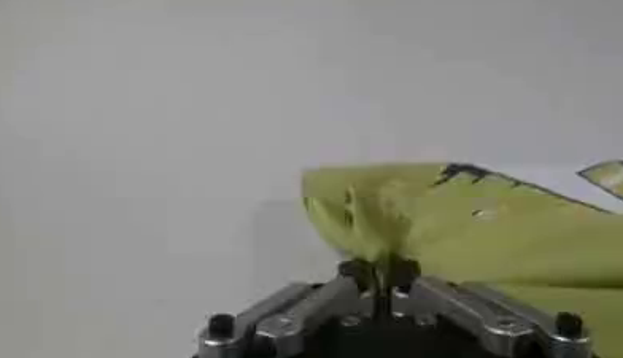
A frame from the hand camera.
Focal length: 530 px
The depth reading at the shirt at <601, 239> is 0.229 m.
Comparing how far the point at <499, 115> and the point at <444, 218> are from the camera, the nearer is the point at <444, 218>.
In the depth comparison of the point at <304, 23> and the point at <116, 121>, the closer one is the point at <116, 121>.
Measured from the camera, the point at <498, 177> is 0.264 m away.
